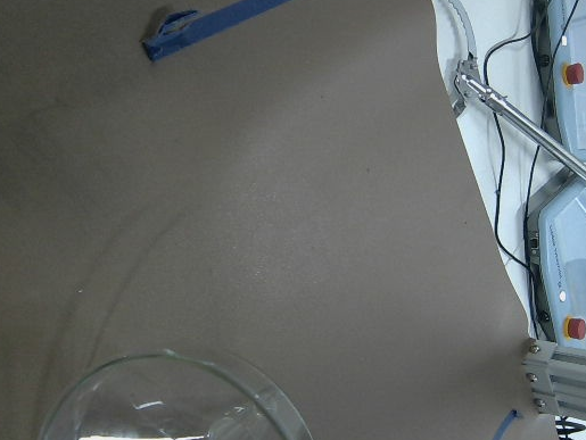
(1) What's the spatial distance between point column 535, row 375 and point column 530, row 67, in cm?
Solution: 45.7 cm
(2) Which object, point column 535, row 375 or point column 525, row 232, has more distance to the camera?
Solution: point column 525, row 232
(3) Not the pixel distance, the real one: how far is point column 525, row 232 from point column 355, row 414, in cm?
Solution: 47.9 cm
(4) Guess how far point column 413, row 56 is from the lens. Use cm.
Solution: 37.8 cm
